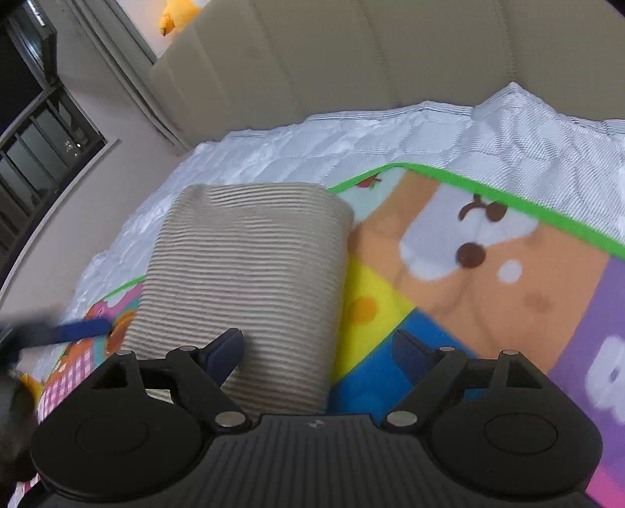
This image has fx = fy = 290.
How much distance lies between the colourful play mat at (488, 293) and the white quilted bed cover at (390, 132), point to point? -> 25.8 centimetres
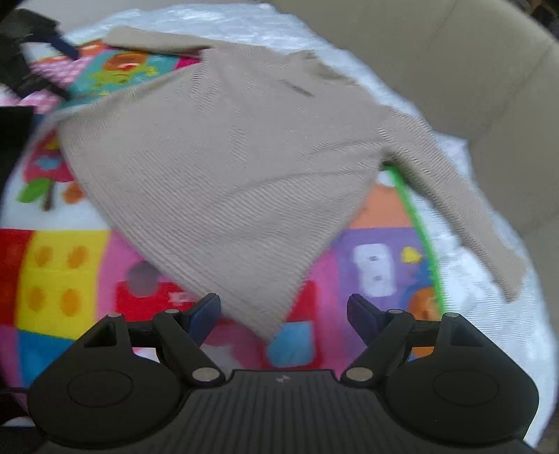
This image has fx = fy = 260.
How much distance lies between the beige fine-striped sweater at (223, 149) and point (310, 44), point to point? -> 40.4 centimetres
